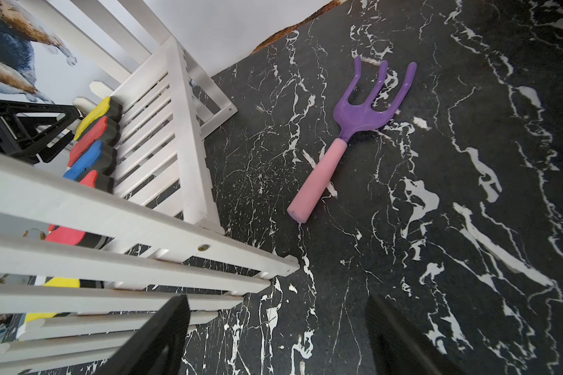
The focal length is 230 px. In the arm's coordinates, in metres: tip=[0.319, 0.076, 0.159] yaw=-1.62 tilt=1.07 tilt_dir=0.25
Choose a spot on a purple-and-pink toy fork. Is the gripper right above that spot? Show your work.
Purple-and-pink toy fork: at (366, 114)
Where the gripper would land: (354, 315)
Offset right in the picture ~ 0.050 m
Offset up in the picture ~ 0.199 m
Picture right, in the arm's axes = (cos(yaw), sin(yaw)) = (cos(-1.62), sin(-1.62)) = (-0.049, -0.999)
Picture up, in the arm's axes = (-sin(yaw), cos(yaw)) = (0.999, -0.049)
Move = offset right * picture right + offset up * picture up = 0.050 * (-0.049, -0.999) + 0.199 * (0.999, -0.049) = (0.196, -0.060) m
Goal = tip + move = (0.319, 0.076) + (0.196, -0.060) = (0.515, 0.016) m
Length of the move = sqrt(0.196**2 + (-0.060)**2) = 0.205 m
Lined up (within 0.02 m)? 0.205 >= 0.02, so no
